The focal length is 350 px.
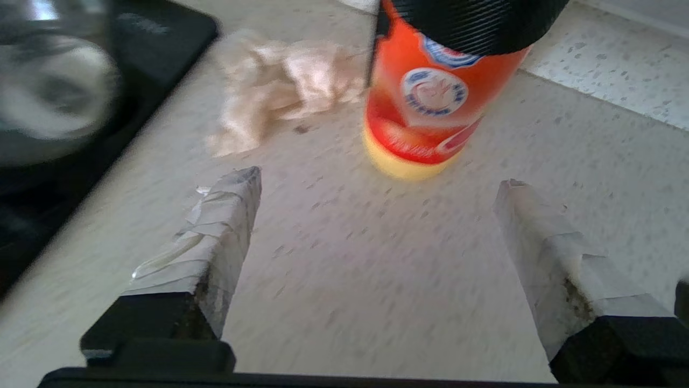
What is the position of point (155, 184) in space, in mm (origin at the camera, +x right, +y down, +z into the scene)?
(-100, -8, 183)

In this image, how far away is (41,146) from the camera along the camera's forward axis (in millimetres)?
170

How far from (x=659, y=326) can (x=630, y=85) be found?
201 millimetres

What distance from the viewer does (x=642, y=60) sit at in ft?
0.649

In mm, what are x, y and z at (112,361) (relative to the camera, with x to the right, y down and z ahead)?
(-41, 29, 61)

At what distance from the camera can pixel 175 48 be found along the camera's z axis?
8.28 inches

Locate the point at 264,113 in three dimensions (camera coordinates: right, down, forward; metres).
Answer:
(-0.045, -0.047, 0.193)

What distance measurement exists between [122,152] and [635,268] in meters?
0.277

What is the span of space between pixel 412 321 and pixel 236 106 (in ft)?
0.467

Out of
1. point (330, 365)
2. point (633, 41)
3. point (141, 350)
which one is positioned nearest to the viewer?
point (141, 350)

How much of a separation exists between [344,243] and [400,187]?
1.70 inches

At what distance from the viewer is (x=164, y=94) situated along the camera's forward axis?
0.656 feet

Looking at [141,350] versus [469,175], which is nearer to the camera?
[141,350]

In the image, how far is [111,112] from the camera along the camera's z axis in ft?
0.611

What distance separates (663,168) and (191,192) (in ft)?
0.875

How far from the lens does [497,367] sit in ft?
0.520

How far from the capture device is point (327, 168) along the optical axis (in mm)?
191

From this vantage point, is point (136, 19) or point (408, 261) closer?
point (408, 261)

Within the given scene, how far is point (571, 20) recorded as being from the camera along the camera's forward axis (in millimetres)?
200

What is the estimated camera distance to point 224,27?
226 millimetres

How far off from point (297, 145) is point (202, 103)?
63 millimetres

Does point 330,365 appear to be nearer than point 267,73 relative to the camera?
Yes

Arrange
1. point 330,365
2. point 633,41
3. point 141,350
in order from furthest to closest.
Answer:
point 633,41
point 330,365
point 141,350
